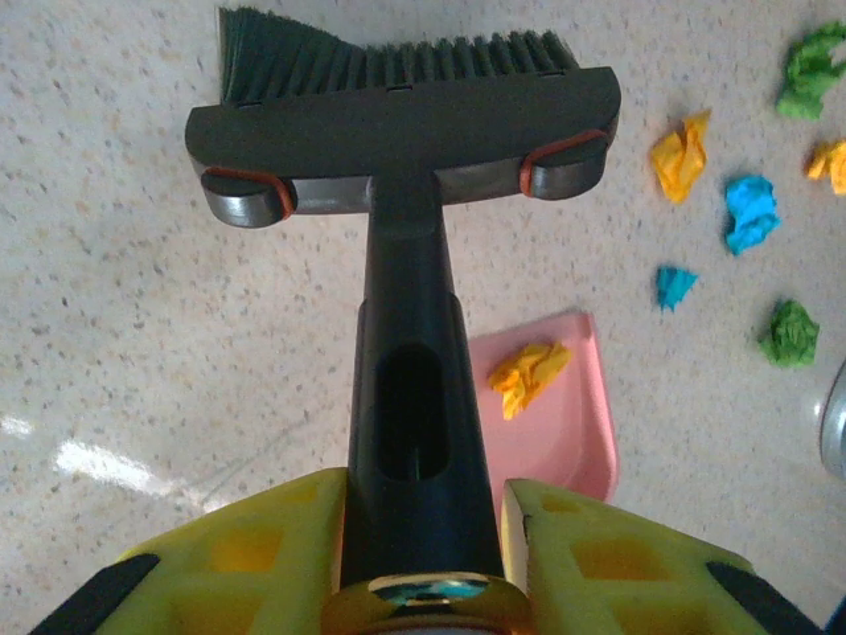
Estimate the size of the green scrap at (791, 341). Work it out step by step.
True size: about 4.7 cm
Edges: (779, 365), (806, 312)
Size in pixels = sqrt((806 - 779)^2 + (365 - 312)^2) = 59 px
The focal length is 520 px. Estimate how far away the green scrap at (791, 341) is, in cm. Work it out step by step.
Distance = focal length * true size / size in pixels = 520 * 4.7 / 59 = 41.4 cm
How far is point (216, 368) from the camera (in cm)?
24.2
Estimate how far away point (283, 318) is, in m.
0.249
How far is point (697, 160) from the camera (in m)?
0.314
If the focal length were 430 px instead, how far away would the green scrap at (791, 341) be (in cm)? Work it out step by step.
Distance = focal length * true size / size in pixels = 430 * 4.7 / 59 = 34.3 cm
